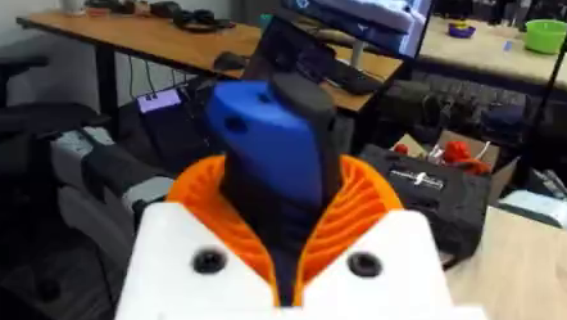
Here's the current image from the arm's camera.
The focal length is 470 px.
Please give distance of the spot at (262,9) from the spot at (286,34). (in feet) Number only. 8.0
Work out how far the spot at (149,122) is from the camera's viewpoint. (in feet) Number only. 3.6
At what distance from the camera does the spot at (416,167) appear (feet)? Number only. 2.8
